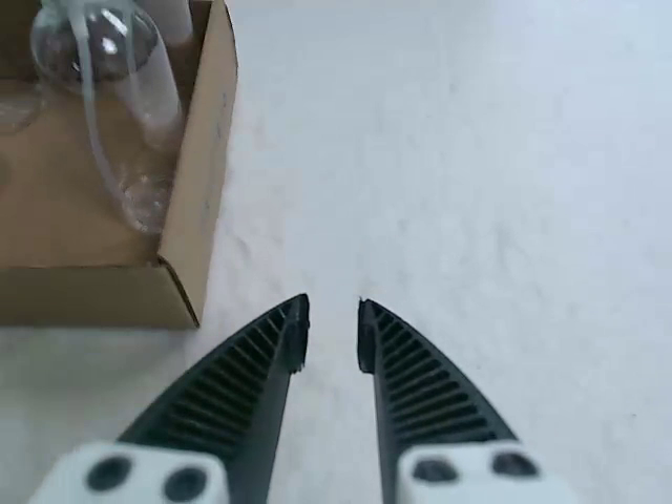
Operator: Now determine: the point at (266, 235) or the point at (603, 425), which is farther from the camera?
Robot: the point at (266, 235)
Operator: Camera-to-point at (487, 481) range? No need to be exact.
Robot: 72 mm
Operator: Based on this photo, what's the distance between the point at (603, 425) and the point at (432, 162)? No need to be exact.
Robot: 152 mm
